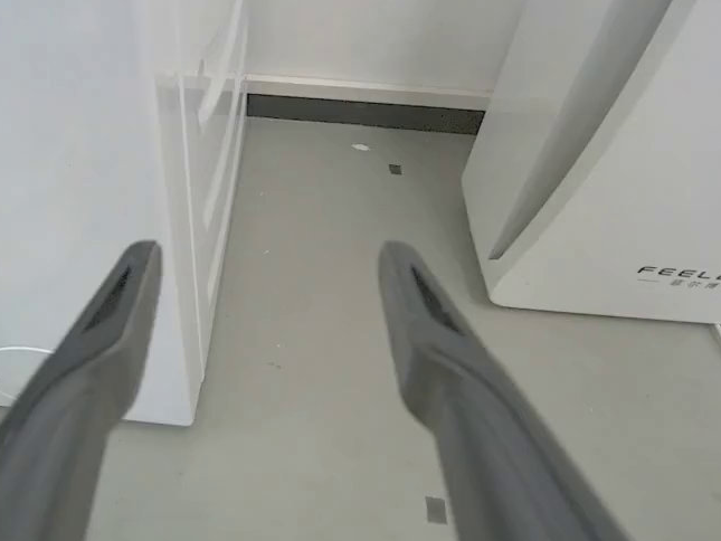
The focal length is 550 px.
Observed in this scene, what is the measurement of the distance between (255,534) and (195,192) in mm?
292

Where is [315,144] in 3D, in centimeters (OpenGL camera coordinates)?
(-6.6, 19.0, -82.3)

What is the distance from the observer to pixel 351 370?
0.582 meters

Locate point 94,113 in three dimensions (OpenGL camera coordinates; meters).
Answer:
(-0.118, 0.070, -0.226)

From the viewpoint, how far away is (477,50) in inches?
30.99

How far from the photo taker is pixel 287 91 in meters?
0.825

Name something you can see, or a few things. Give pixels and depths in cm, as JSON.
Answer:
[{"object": "white appliance", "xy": [663, 110], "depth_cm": 43.6}]

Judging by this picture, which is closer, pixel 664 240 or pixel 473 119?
pixel 664 240

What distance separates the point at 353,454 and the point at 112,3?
439mm

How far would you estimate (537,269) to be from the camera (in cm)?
60.0

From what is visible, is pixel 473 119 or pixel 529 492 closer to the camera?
pixel 529 492

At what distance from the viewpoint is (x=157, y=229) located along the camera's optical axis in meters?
0.287

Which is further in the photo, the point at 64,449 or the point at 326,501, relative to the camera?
the point at 326,501

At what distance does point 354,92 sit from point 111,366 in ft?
2.631

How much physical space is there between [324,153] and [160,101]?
0.586 m

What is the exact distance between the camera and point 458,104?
84.0 cm

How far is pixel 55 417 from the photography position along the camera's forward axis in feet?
0.225

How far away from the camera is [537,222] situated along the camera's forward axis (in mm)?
557
